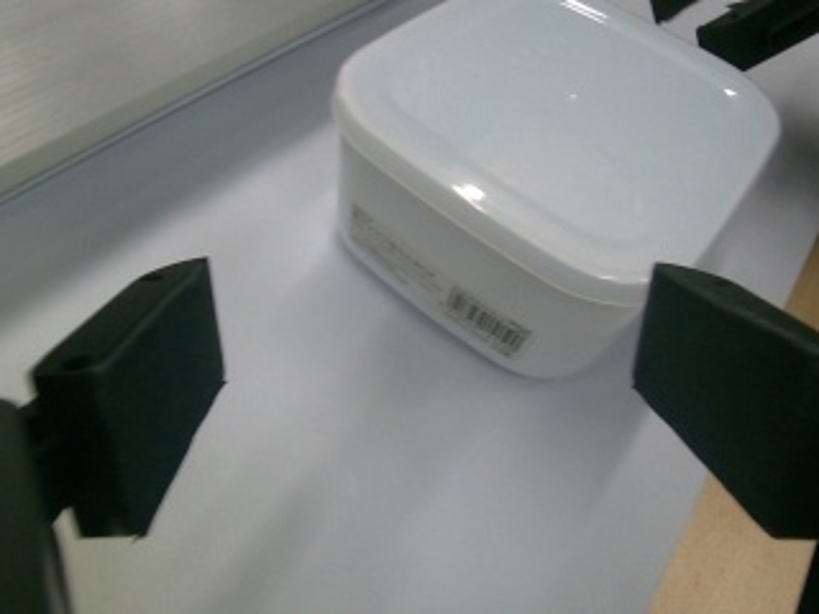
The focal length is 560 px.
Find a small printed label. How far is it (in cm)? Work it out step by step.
Position in the image: (492, 326)
Endpoints: (352, 225), (521, 349)
Size in pixels = √((521 - 352)² + (349 - 225)²) = 210 px
True size ≈ 6.8 cm
Distance = focal length × true size / size in pixels = 560 × 6.8 / 210 = 18.1 cm
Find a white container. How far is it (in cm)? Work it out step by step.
Position in the image: (559, 141)
Endpoints: (364, 49), (684, 262)
Size in pixels = √((684 - 364)² + (262 - 49)²) = 384 px
True size ≈ 10.8 cm
Distance = focal length × true size / size in pixels = 560 × 10.8 / 384 = 15.8 cm
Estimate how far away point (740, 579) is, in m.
0.162
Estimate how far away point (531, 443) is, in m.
0.174
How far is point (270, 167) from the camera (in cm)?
22.3
